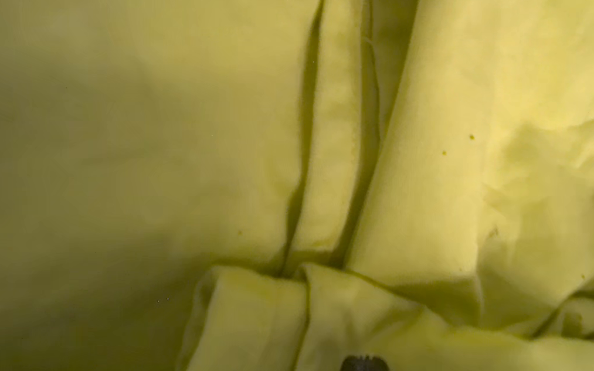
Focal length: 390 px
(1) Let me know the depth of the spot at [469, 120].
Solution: around 0.098 metres
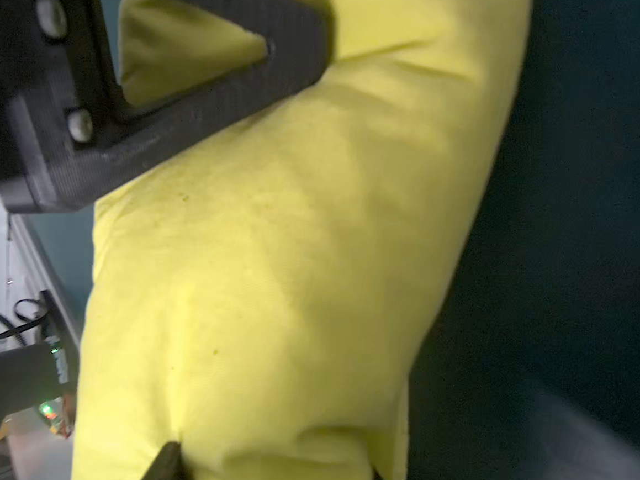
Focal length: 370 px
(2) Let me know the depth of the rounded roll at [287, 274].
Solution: around 0.082 metres
